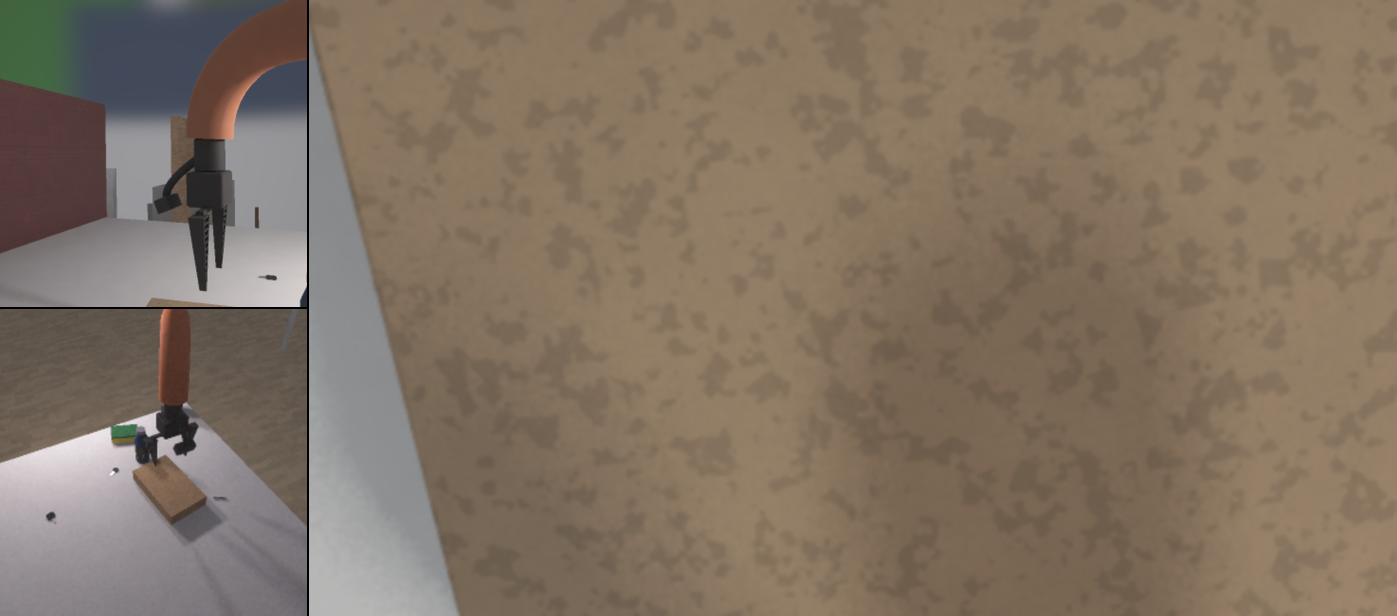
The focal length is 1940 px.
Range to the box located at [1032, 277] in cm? 19.6
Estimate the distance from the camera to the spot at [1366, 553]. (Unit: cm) 20.9
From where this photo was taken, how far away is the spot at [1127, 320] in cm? 19.8
